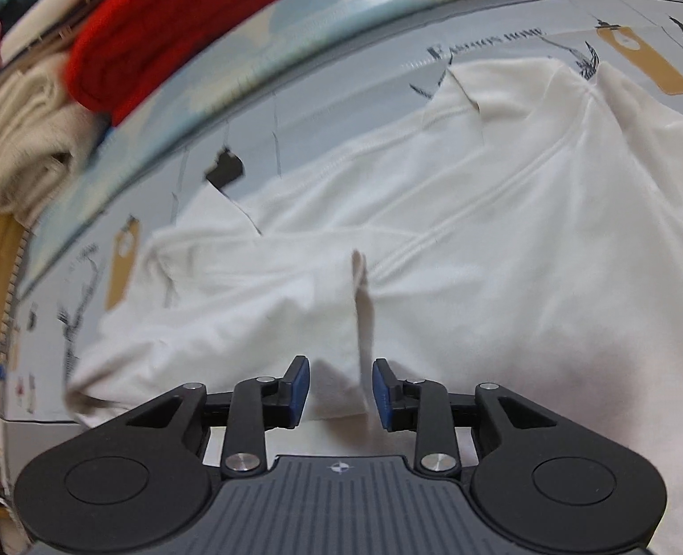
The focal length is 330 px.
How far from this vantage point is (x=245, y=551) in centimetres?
3.4

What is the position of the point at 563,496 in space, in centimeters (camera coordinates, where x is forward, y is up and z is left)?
(4.0, -3.8, -4.0)

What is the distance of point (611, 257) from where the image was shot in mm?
142

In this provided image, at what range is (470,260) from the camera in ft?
0.590

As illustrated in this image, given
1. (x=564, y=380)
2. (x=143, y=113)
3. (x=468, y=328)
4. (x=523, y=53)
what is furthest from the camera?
(x=143, y=113)

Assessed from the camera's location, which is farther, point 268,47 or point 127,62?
point 127,62

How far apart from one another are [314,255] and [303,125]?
5.56 inches

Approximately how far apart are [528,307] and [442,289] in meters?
0.050

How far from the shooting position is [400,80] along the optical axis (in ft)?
0.845

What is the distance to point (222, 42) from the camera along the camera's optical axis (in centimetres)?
46.1

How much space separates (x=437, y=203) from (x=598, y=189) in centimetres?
10.8

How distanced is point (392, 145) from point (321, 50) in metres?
0.208

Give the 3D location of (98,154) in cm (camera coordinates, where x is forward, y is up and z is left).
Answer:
(58.4, 29.2, 56.3)

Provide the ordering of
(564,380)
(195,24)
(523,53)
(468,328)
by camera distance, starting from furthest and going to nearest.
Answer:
1. (195,24)
2. (523,53)
3. (468,328)
4. (564,380)

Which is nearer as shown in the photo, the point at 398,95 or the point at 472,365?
the point at 472,365

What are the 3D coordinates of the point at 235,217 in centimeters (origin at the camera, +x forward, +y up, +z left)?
(27.0, 5.1, 9.0)

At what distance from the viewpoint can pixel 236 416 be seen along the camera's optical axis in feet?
0.239

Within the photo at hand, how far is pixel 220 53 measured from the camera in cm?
44.8

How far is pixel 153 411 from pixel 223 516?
0.045 m

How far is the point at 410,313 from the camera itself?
0.182 m

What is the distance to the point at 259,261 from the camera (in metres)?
0.245

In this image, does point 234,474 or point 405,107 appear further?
point 405,107

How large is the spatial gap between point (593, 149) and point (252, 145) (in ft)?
0.972
